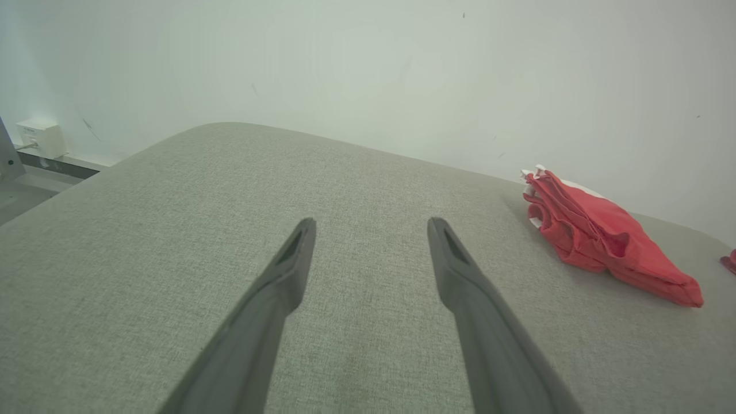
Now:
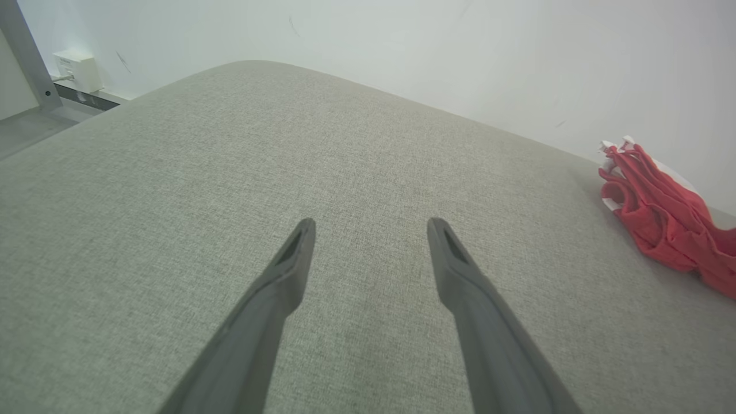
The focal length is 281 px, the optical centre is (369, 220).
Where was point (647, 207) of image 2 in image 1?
[559, 223]
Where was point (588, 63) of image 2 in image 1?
[512, 104]
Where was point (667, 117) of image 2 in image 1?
[585, 141]
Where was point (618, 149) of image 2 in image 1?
[534, 176]
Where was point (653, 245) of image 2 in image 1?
[568, 253]
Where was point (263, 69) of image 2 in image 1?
[229, 132]
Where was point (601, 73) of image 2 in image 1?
[524, 111]
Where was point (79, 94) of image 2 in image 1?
[42, 160]
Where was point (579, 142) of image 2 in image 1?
[517, 170]
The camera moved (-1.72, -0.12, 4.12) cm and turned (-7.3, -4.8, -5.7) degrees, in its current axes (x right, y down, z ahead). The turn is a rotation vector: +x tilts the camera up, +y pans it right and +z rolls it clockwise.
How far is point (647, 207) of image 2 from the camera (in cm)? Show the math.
Match in image 1: (559, 223)
Lens distortion: too large to triangulate
Depth by eye ≈ 23.8 cm
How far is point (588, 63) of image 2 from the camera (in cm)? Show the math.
Match in image 1: (512, 104)
Lens distortion: too large to triangulate
Depth by eye ≈ 49.1 cm
